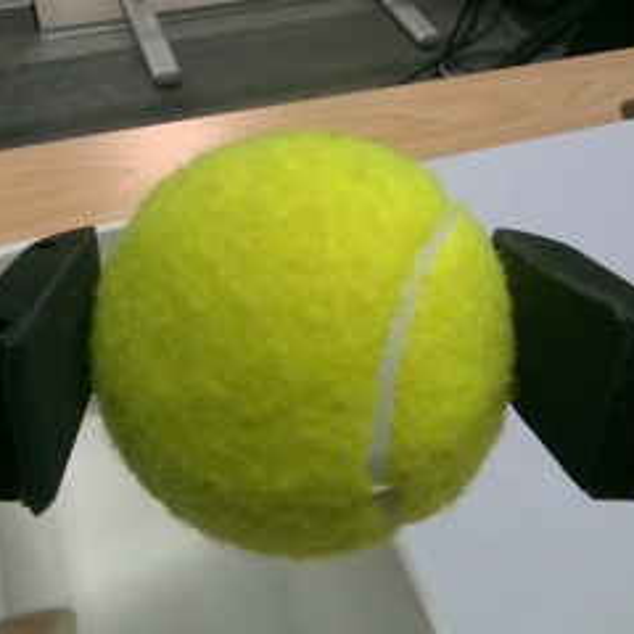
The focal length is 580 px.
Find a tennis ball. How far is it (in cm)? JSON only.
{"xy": [305, 323], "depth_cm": 7.5}
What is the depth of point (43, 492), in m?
0.083
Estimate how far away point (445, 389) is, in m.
0.080
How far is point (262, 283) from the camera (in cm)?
7.6
